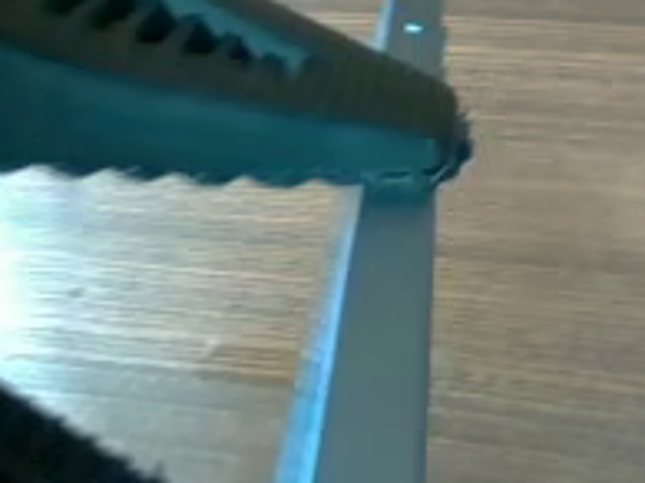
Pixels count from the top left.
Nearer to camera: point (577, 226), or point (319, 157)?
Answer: Point (319, 157).
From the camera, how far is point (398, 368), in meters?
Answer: 0.095 m.
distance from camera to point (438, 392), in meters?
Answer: 0.408 m.
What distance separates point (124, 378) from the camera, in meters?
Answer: 0.419 m.
